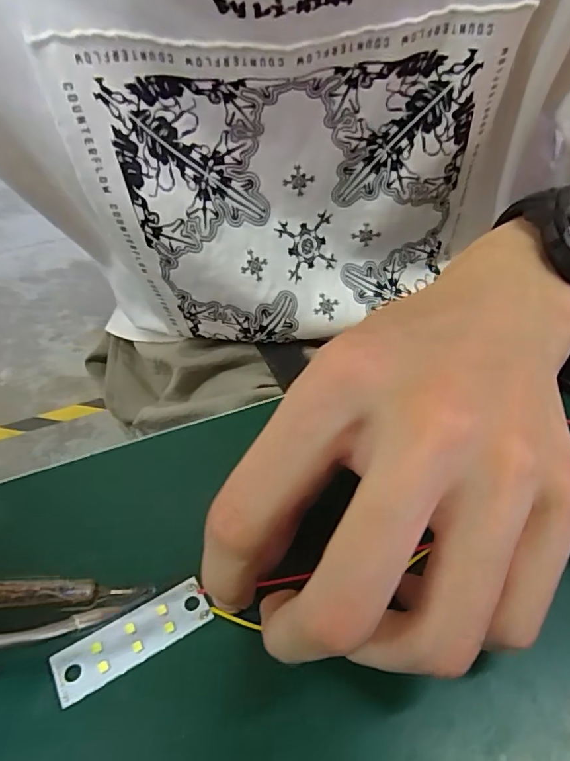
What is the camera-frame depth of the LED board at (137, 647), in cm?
15.0
